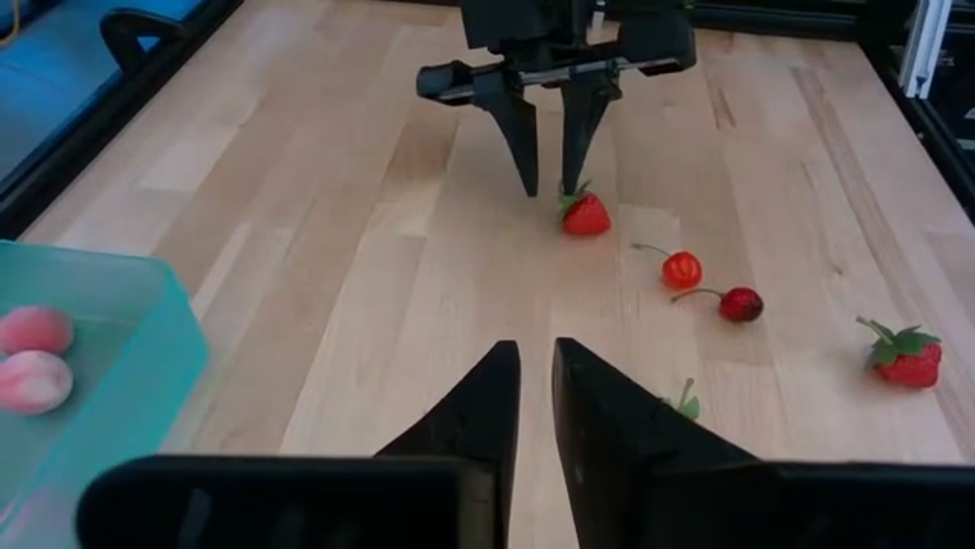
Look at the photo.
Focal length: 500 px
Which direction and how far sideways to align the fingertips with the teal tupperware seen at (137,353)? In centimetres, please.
left: 18.2

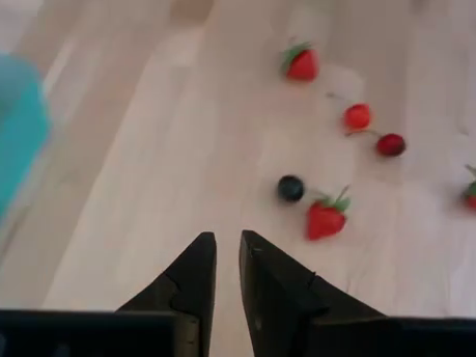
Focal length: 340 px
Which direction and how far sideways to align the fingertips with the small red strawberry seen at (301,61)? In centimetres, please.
right: 10.5

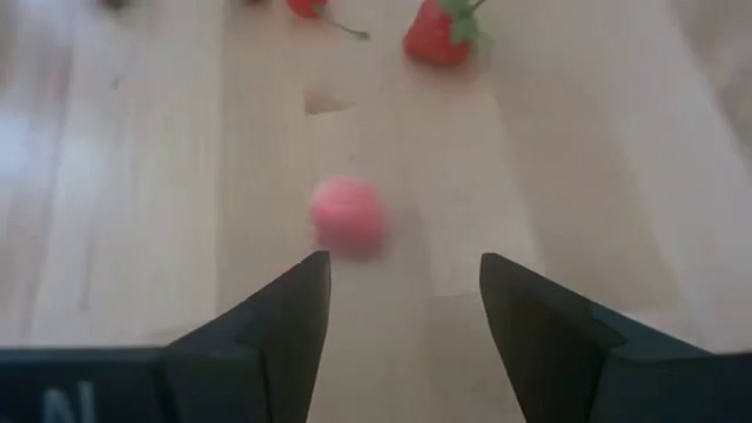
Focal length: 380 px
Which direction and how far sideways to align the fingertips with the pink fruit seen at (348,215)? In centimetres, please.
left: 2.0

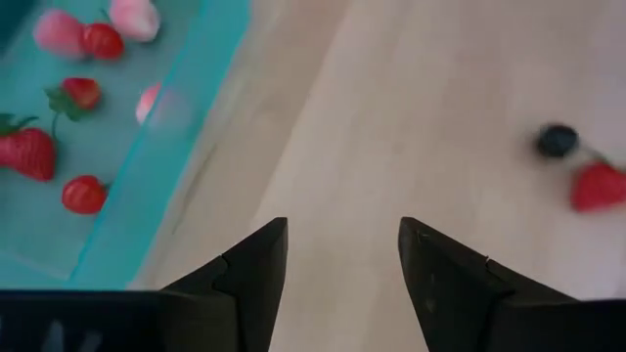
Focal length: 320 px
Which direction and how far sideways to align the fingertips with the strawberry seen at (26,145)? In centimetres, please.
left: 20.5

